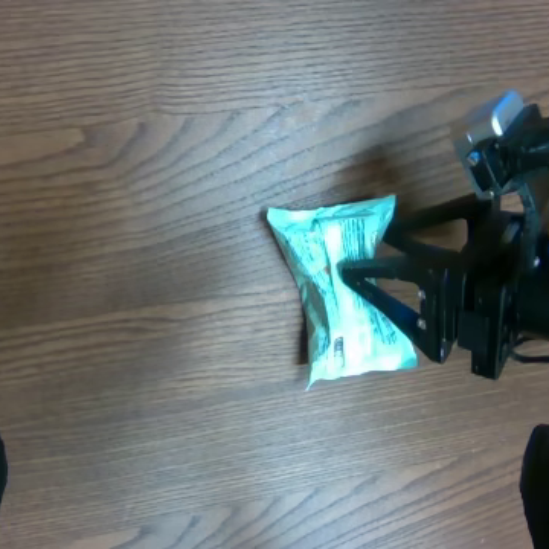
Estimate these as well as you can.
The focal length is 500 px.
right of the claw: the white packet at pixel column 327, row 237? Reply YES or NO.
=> YES
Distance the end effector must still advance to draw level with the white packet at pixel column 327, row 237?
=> About 24.3 centimeters, forward only.
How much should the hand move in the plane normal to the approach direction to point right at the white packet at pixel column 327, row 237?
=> It's 4.8 centimeters right and 5.2 centimeters down.
